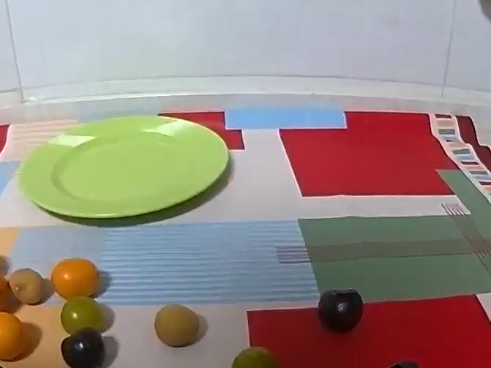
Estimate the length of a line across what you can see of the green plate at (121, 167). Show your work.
Real size ≈ 21.9 cm
Opposite edges: (19, 181), (228, 153)
Size in pixels = √((228 - 19)² + (181 - 153)²) = 211 px
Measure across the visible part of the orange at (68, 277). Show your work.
Real size ≈ 3.5 cm
Opposite edges: (51, 279), (98, 276)
Size in pixels = √((98 - 51)² + (279 - 276)²) = 47 px
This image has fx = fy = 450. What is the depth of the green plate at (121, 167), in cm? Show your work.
Distance = focal length × real size / size in pixels = 450 × 21.9 / 211 = 46.7 cm
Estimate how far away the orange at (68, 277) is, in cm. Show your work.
Distance = focal length × real size / size in pixels = 450 × 3.5 / 47 = 33.5 cm
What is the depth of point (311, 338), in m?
0.288
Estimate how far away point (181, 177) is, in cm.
45.0
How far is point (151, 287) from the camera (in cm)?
33.4
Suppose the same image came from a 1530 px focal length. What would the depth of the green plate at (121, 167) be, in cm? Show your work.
Distance = focal length × real size / size in pixels = 1530 × 21.9 / 211 = 158.8 cm
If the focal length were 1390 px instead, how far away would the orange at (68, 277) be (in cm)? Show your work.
Distance = focal length × real size / size in pixels = 1390 × 3.5 / 47 = 103.5 cm
